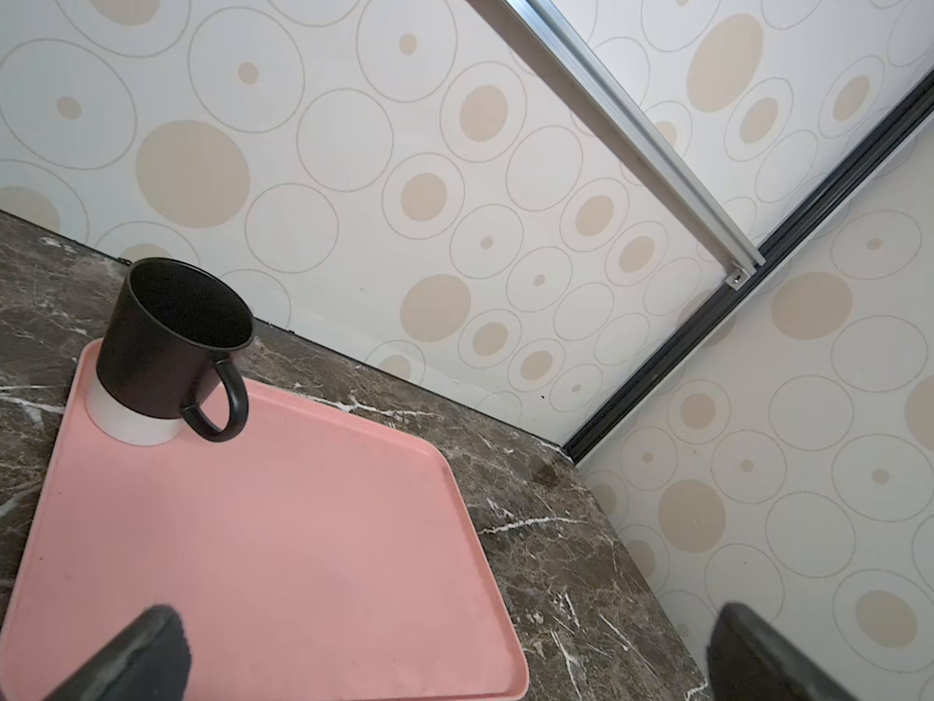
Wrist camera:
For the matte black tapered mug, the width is 90 mm.
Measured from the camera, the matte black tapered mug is 342 mm away.
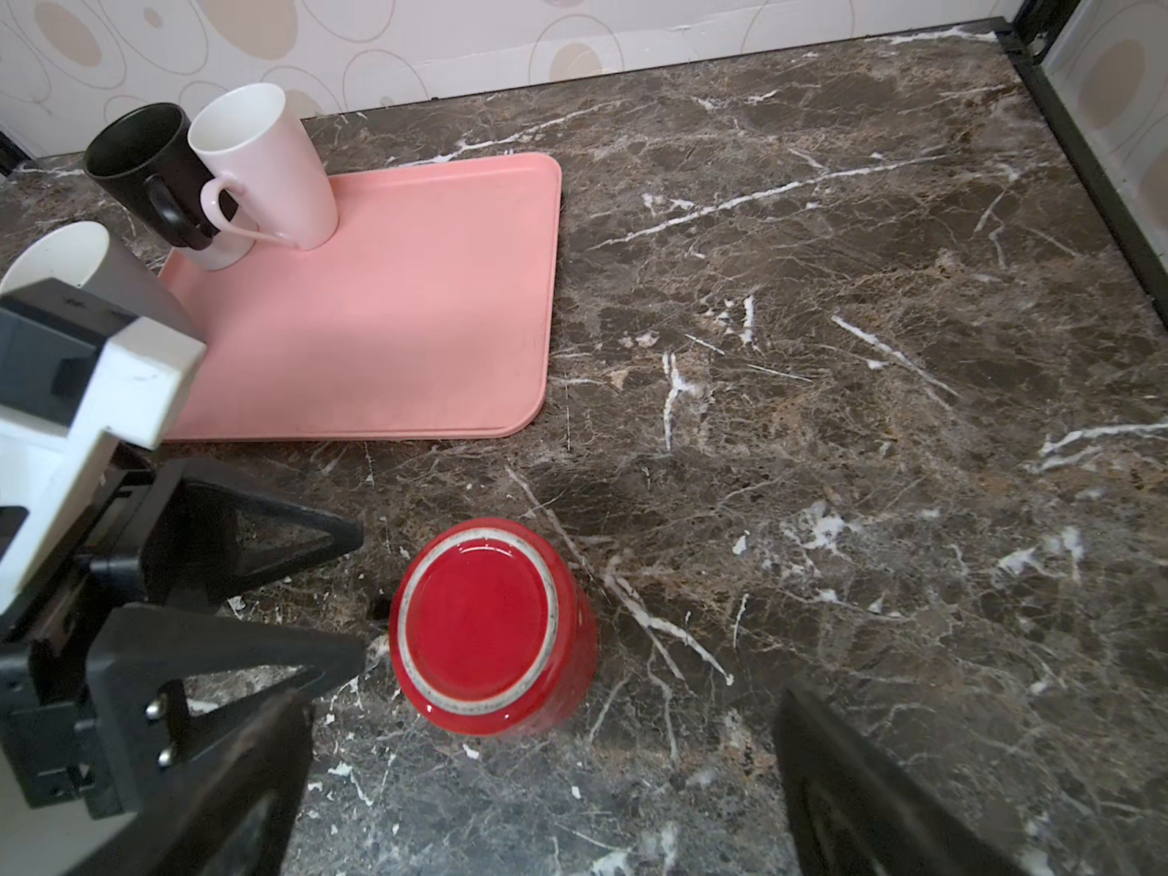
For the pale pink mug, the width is 94 mm.
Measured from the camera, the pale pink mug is 363 mm away.
